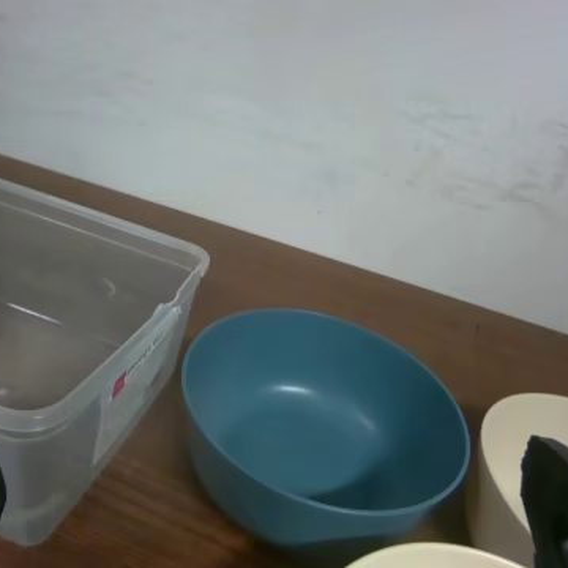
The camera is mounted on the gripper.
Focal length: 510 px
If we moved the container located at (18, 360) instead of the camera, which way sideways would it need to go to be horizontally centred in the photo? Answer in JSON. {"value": "right"}
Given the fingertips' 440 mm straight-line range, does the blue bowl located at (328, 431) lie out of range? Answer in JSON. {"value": false}
